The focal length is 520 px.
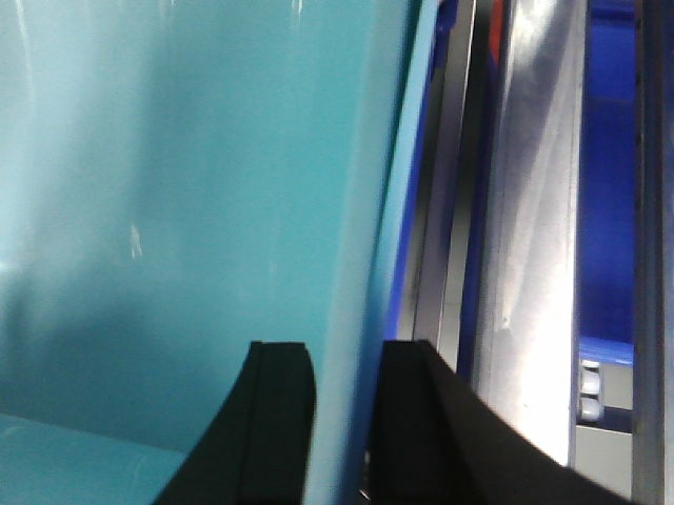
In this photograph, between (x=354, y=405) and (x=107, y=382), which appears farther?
(x=107, y=382)

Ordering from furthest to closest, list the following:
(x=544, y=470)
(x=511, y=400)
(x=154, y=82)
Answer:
(x=154, y=82)
(x=511, y=400)
(x=544, y=470)

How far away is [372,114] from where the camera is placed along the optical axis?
0.424ft

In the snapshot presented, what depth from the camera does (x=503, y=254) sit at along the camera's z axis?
0.206 m

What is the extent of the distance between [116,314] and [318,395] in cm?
15.1

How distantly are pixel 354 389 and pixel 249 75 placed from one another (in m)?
0.164

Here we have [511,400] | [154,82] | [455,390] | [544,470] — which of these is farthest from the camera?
[154,82]

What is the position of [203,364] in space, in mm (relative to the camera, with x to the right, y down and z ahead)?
(-54, 53, 214)

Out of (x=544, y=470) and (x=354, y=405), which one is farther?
(x=354, y=405)

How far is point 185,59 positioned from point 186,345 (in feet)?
0.399

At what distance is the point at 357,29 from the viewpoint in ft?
0.692

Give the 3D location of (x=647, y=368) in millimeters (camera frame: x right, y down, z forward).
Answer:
(126, 54, 212)

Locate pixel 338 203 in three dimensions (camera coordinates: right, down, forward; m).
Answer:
(0.001, -0.013, 0.215)

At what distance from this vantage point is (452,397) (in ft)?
0.294

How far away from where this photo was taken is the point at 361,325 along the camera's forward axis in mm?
106

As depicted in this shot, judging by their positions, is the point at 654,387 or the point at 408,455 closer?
the point at 408,455

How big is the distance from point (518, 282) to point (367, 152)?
0.106 m

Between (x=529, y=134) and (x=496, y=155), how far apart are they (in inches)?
0.67

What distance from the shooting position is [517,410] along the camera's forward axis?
7.39 inches

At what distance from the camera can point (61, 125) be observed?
0.741ft

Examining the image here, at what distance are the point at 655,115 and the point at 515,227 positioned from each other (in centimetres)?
9.6

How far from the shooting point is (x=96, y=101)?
226 millimetres

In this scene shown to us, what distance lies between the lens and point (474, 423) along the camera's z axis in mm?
81
